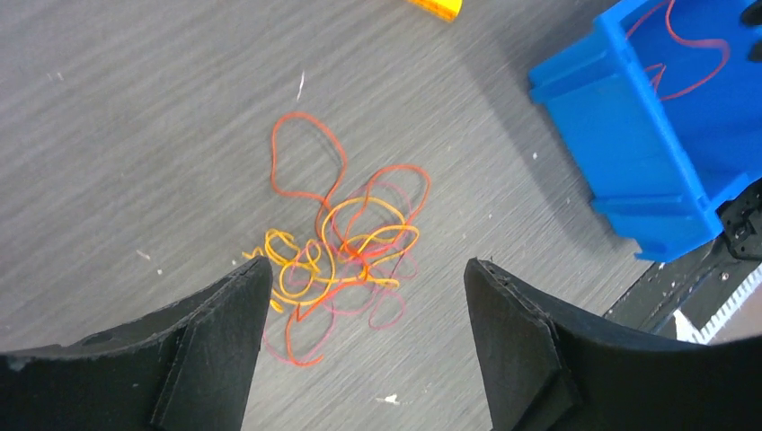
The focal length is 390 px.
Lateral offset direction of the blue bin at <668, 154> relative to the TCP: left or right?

Right.

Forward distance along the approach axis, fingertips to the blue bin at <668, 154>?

15.1 cm.

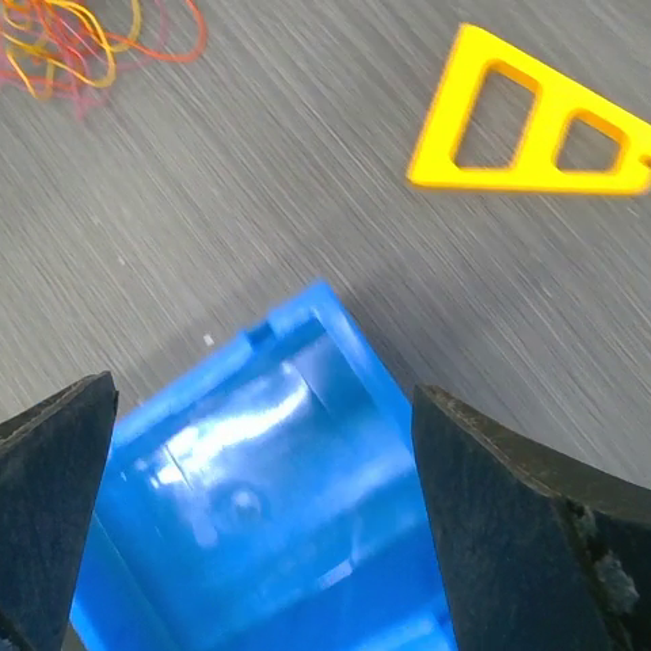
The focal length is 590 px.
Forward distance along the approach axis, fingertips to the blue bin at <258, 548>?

4.6 cm.

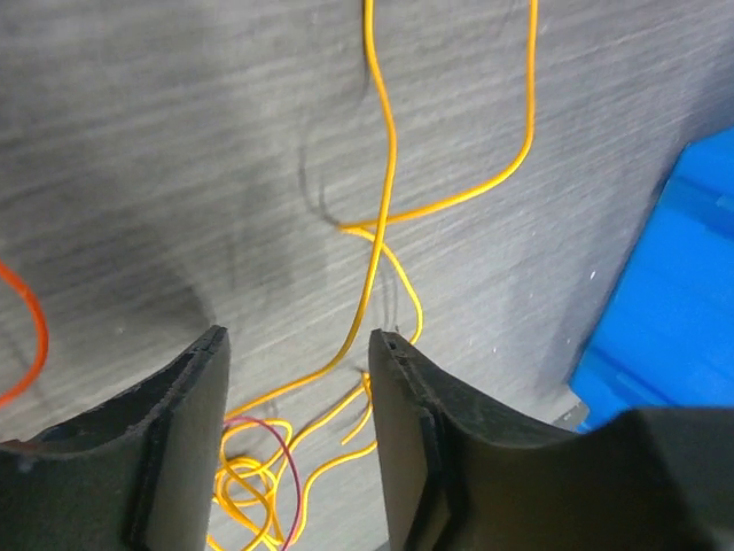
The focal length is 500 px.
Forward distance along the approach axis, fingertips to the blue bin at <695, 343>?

7.4 cm.

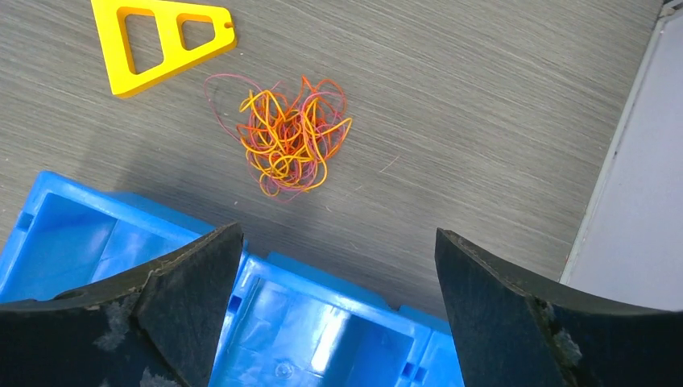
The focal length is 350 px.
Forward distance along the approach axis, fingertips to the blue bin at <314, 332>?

4.0 cm.

